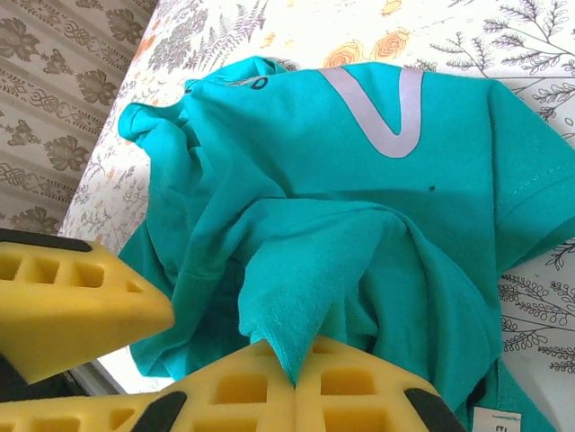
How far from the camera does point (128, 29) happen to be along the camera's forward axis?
0.703m

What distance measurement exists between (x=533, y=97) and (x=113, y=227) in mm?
444

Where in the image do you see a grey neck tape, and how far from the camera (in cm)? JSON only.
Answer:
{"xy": [411, 108], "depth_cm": 17.4}

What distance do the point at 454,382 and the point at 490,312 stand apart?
0.118 ft

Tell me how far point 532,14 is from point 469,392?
19.5 centimetres

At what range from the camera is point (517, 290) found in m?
0.152

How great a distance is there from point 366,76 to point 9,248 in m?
0.173

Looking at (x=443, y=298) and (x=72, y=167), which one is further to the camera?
(x=72, y=167)

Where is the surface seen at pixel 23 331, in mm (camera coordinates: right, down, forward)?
(-86, 37, 112)

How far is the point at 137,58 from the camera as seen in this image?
24.47 inches

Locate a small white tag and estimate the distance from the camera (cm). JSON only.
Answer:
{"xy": [499, 419], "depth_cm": 13.1}

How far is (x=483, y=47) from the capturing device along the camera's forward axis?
0.200m

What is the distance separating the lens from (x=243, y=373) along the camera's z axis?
7.1 centimetres

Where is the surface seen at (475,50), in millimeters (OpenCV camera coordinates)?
(108, -96, 202)

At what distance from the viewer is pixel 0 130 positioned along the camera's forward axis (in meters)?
0.571

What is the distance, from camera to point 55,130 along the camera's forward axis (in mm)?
627

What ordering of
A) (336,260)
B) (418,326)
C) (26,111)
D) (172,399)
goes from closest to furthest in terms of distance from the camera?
(172,399) < (336,260) < (418,326) < (26,111)

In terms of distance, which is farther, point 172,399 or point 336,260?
point 336,260

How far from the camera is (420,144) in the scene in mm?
170
